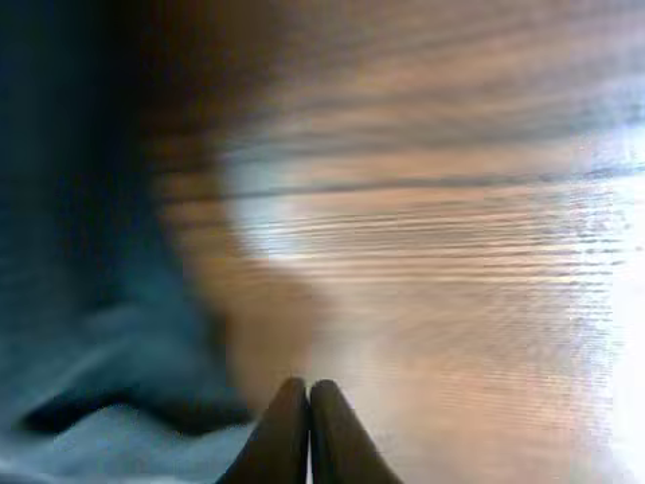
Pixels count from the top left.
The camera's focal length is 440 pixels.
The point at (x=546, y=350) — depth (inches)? It's about 4.5 in away.
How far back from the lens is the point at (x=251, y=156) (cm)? Roughly 10.4 cm.
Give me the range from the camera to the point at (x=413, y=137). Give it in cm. That's 8.9 cm.
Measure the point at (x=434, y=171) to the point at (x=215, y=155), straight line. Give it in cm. Estimated: 5.3 cm.
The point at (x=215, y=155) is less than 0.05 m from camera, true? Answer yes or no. No.
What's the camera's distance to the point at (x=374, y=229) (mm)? Looks like 106 mm.
